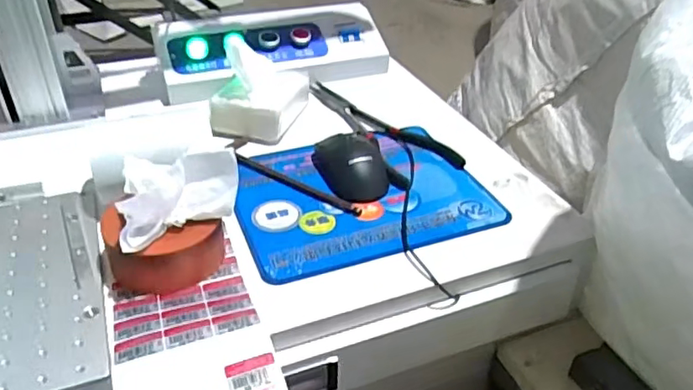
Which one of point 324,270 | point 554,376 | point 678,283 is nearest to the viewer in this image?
point 678,283

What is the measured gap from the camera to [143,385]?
39.2 centimetres

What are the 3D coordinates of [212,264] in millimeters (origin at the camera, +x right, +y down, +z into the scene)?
(-116, 60, 498)

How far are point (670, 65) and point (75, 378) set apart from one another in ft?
1.49

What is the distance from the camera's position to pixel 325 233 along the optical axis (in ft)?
1.80

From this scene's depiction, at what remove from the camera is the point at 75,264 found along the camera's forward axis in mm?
495

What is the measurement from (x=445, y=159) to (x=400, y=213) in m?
0.12

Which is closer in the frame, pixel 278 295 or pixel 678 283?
pixel 678 283

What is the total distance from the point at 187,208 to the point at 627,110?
35.0cm

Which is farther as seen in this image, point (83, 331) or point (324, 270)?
point (324, 270)

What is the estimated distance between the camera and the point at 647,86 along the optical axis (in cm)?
37.2

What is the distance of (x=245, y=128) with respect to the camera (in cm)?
67.2

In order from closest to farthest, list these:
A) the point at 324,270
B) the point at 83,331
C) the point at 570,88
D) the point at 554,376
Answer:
the point at 83,331 → the point at 324,270 → the point at 554,376 → the point at 570,88

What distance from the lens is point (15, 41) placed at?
64.5cm

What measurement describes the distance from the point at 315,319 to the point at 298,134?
0.30 metres

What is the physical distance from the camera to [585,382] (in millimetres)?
550

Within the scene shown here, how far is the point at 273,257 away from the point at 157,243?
4.09 inches

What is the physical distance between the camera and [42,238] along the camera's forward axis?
1.730 ft

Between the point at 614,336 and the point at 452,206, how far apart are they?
7.67 inches

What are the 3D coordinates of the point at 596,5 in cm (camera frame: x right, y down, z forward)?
(35.8, -27.2, 82.5)

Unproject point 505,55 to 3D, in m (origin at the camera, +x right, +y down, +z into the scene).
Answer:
(0.270, -0.236, 0.977)

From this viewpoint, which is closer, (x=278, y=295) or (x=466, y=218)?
(x=278, y=295)

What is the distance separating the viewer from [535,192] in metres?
0.62
